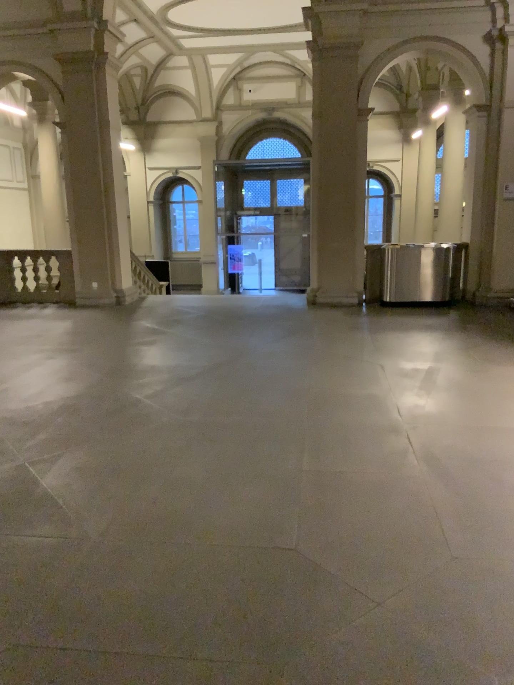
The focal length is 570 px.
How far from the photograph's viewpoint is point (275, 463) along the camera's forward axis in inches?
144

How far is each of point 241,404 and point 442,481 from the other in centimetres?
191

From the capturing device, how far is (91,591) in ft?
7.97

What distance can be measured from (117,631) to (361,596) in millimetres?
983

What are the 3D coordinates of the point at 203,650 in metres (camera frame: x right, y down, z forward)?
(-0.19, 1.16, 2.11)

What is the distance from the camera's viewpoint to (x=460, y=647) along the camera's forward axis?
82.1 inches

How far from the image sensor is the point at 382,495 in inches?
126

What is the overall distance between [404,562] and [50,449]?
2474mm

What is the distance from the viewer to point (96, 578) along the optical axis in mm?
2518

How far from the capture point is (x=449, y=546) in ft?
8.87

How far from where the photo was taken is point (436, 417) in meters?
4.40

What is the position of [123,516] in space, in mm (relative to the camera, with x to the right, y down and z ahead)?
(-703, 961, 3027)

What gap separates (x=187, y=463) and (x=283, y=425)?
0.91m

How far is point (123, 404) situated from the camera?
4816 millimetres

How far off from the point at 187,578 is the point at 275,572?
1.28 feet

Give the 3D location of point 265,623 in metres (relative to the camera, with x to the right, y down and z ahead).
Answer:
(0.04, 1.12, 2.23)

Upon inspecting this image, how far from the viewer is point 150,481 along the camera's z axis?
3.43 m
